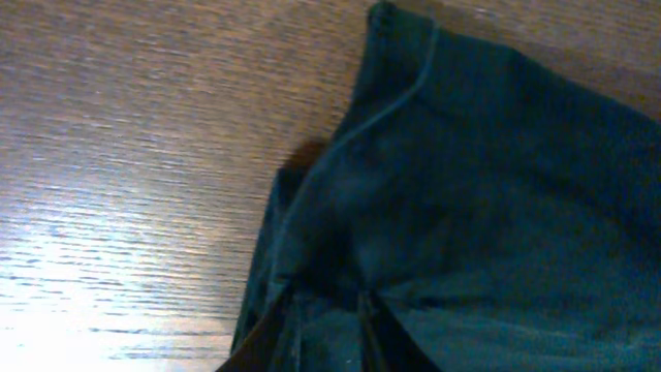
What's the camera depth reading for the spot at pixel 343,92? Report lengths in centimeters. Round it. Number only. -> 10
Which has the larger distance to the camera, the spot at pixel 379,307 or the spot at pixel 627,110? -> spot at pixel 627,110
what is distance of the spot at pixel 309,106 to the camera
Report lengths in centimeters. Round it. Number only. -> 10
So how far away from us is the spot at pixel 38,122 in this picture? Report lengths in centimeters. Round it. Number only. -> 10
